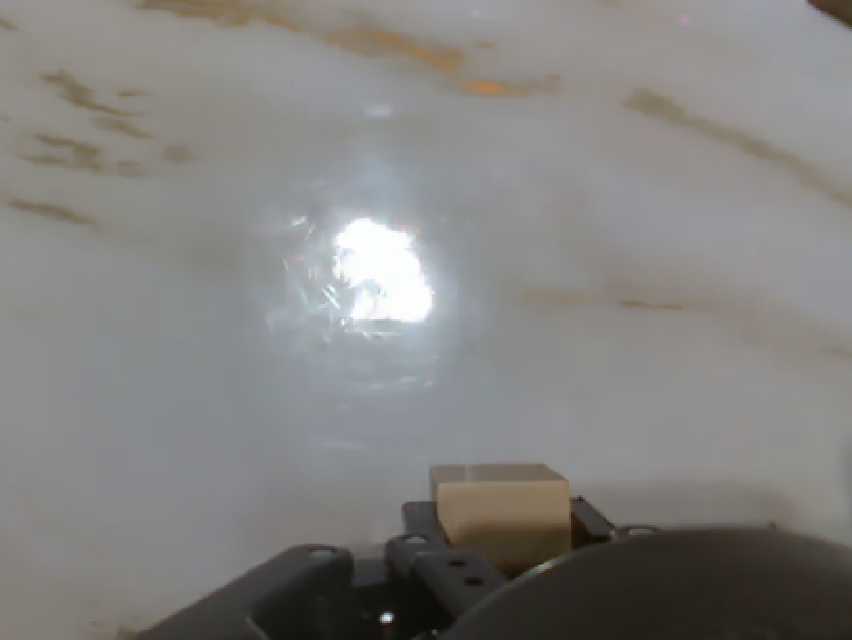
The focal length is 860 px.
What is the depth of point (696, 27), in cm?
24.7
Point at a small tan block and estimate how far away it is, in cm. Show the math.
Position in the image: (503, 501)
Endpoints: (440, 519), (570, 519)
Apparent size = 570 − 440 = 130 px
Actual size ≈ 2.5 cm
Depth = focal length × actual size ÷ apparent size = 860 × 2.5 ÷ 130 = 16.5 cm
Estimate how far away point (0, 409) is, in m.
0.254
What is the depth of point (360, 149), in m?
0.252
